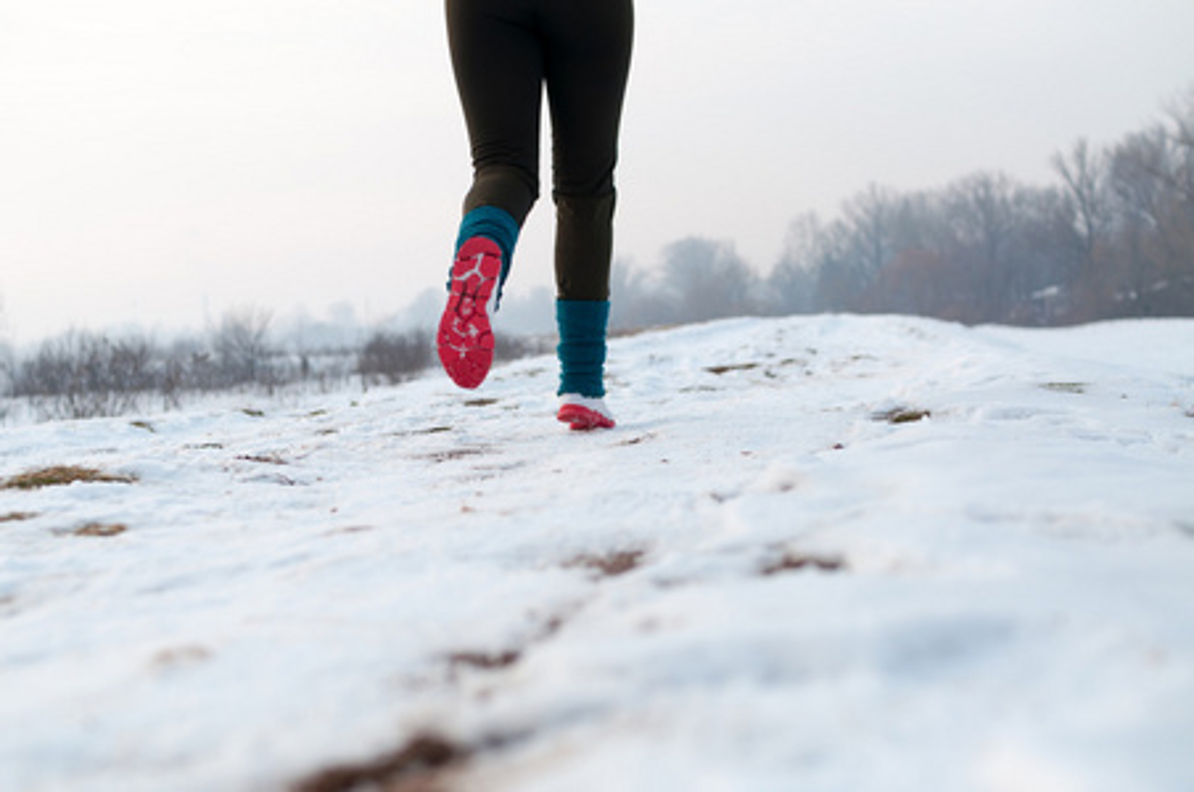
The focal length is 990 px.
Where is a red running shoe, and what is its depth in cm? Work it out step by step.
Location: (468, 312)
Opposite edges: (460, 386), (479, 238)
Size in the image = sqrt((479 - 460)^2 + (386 - 238)^2) = 149 px
True size: about 23.7 cm
Depth = focal length * true size / size in the image = 990 * 23.7 / 149 = 157.5 cm
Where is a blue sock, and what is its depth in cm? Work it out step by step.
Location: (582, 347)
Opposite edges: (582, 302), (582, 394)
Size in the image = 394 - 302 = 92 px
True size: about 17.7 cm
Depth = focal length * true size / size in the image = 990 * 17.7 / 92 = 190.5 cm
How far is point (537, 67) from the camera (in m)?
1.782
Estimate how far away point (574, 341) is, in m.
1.895
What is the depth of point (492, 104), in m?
1.732
